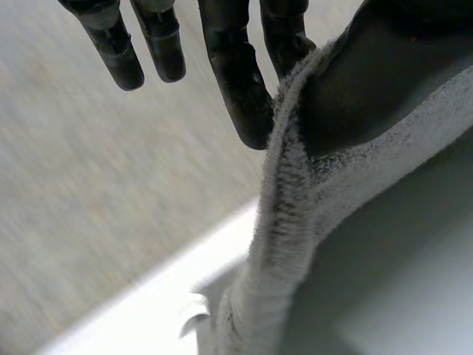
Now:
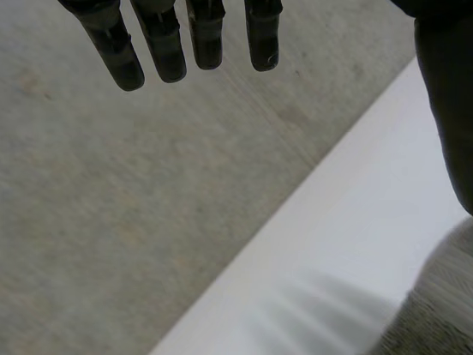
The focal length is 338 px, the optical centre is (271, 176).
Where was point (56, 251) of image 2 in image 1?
[34, 215]
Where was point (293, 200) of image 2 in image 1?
[242, 213]
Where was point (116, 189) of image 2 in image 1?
[94, 174]
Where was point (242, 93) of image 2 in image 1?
[220, 114]
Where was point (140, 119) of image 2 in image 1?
[126, 121]
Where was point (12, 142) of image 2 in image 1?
[16, 120]
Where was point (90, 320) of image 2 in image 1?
[50, 276]
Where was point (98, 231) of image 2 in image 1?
[73, 205]
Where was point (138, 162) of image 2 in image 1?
[117, 156]
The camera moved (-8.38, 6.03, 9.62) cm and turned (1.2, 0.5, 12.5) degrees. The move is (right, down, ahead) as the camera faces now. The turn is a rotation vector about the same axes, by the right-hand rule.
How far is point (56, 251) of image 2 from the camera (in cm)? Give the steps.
In image 1: (34, 215)
Lens distortion: small
Without the rotation = (34, 215) rotated by (-1.2, -0.5, -12.5) degrees = (44, 274)
Disparity in y = 274 − 251 = 23 px
Pixels from centre = 274 − 176 = 98 px
Depth = (focal length × move down − pixels from centre × move ahead) ÷ disparity = (338 × 6.03 − 98 × 9.62) ÷ 23 = (2038.14 − 942.76) ÷ 23 = 1095.38 ÷ 23 = 47.6 cm
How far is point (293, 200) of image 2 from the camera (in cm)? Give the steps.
In image 1: (242, 213)
Lens distortion: small
Without the rotation = (242, 213) rotated by (-1.2, -0.5, -12.5) degrees = (248, 226)
Disparity in x = 248 − 293 = -45 px
Pixels from centre = 248 − 271 = -23 px
Depth = (focal length × move right − pixels from centre × move ahead) ÷ disparity = (338 × (-8.38) − (-23) × 9.62) ÷ (-45) = (-2832.44 − (-221.26)) ÷ (-45) = -2611.18 ÷ (-45) = 58.0 cm
